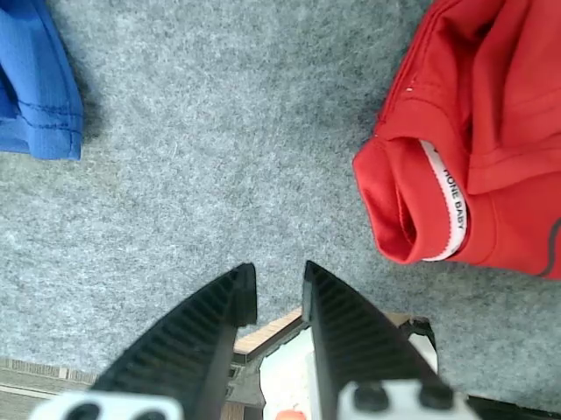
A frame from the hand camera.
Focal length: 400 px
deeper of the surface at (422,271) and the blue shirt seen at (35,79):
the surface at (422,271)
